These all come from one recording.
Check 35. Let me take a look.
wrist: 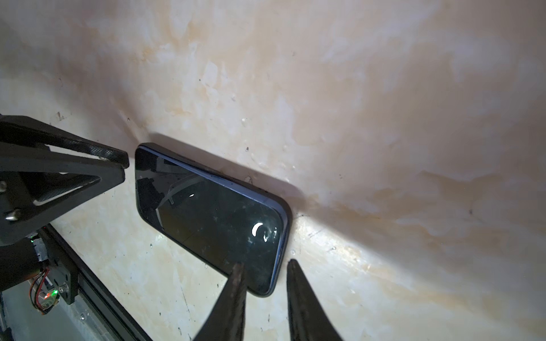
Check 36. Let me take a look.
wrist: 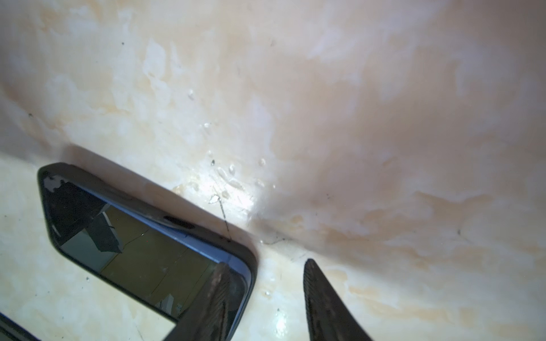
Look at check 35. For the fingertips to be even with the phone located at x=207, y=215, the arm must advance 2 inches.
